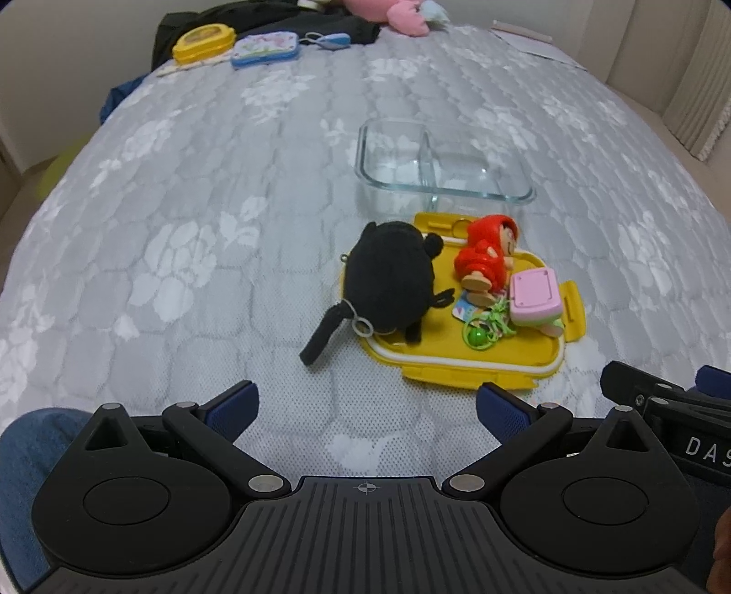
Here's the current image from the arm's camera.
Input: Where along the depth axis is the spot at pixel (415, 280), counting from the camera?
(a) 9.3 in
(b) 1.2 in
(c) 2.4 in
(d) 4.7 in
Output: a
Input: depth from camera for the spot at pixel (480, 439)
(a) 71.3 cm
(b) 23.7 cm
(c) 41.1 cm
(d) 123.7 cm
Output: b
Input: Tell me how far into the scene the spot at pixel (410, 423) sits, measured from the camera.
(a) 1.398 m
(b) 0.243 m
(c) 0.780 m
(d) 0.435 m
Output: b
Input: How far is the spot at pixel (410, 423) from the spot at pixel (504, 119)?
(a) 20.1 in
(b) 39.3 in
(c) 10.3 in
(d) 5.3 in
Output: a
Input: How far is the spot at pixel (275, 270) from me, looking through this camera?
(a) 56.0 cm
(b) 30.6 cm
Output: b
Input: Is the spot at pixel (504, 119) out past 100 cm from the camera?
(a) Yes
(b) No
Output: b
